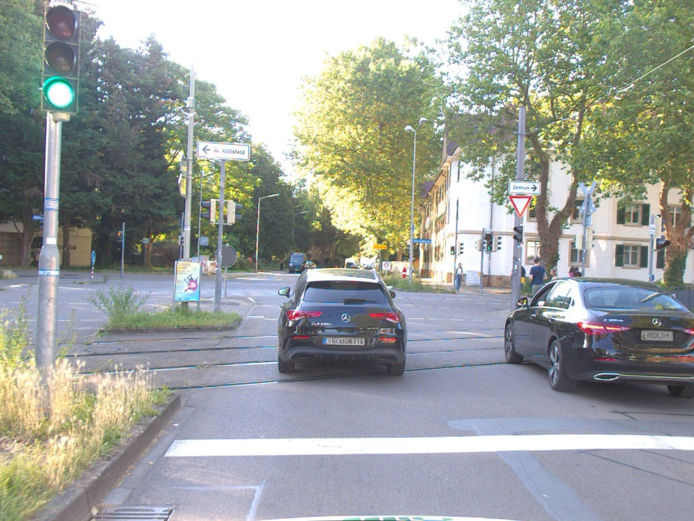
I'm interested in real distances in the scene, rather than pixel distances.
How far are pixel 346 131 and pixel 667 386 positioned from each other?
4851 cm

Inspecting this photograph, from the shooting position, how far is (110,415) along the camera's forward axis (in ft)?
18.8

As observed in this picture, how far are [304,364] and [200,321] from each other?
19.5 ft

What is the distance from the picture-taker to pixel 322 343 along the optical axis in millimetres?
8730

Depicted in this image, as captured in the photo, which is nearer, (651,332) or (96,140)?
(651,332)

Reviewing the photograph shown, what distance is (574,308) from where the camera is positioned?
8.87 meters

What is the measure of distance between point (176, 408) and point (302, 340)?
2.15 meters

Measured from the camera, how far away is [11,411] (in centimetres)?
582

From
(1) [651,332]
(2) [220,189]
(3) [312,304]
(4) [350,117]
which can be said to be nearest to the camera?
(1) [651,332]

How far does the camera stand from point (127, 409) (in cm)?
606

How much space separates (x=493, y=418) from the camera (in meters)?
7.02

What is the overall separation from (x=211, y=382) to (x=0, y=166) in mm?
43746

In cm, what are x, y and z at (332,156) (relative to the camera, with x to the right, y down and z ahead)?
(-120, -815, 5791)

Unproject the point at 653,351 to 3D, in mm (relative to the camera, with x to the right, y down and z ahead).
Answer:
(3417, 971, 7738)

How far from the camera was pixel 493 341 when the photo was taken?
1468 cm

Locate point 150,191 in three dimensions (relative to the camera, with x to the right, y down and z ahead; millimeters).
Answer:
(-14299, -4786, 51251)

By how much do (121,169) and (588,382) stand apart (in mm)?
49145

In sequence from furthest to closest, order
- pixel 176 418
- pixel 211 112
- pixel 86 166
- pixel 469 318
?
pixel 211 112 → pixel 86 166 → pixel 469 318 → pixel 176 418

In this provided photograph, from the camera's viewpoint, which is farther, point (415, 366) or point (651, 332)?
point (415, 366)

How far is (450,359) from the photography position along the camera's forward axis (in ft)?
38.5

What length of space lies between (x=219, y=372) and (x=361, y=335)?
7.16 feet

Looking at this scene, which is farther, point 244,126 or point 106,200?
point 244,126

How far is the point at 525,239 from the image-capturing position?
50911 millimetres
